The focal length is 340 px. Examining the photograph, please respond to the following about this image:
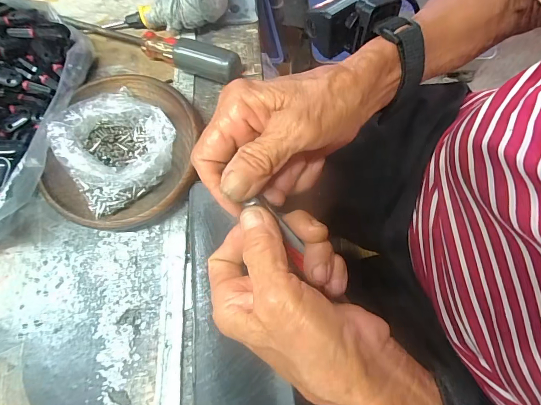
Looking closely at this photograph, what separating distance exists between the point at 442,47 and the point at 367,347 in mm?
217

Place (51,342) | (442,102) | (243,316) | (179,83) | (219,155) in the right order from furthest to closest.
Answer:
(442,102), (179,83), (51,342), (219,155), (243,316)

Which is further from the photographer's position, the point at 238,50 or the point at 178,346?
the point at 238,50

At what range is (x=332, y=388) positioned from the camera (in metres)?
0.134

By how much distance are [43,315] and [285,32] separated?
93.9 centimetres

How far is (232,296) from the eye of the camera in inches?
6.73

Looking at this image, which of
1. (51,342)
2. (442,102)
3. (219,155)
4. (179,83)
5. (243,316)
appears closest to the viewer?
(243,316)

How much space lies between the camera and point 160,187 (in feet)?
0.819

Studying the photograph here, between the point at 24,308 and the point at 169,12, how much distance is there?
9.44 inches

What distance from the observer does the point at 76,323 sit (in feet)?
0.782

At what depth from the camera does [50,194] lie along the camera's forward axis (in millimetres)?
246

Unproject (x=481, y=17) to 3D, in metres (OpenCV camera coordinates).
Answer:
(0.157, -0.138, 0.240)

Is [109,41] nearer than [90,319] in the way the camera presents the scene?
No

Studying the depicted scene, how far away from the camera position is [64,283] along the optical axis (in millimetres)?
247

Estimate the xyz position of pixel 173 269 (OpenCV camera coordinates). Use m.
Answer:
(-0.066, 0.046, 0.241)

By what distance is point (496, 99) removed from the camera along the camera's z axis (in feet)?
0.801

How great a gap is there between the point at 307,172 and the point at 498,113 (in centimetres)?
15.6

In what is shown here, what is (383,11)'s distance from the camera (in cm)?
21.8

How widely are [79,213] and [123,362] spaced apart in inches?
4.08

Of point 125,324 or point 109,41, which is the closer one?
point 125,324

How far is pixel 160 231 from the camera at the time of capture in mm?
249

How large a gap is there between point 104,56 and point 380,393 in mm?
311

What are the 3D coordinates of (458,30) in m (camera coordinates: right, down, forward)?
(0.138, -0.127, 0.237)
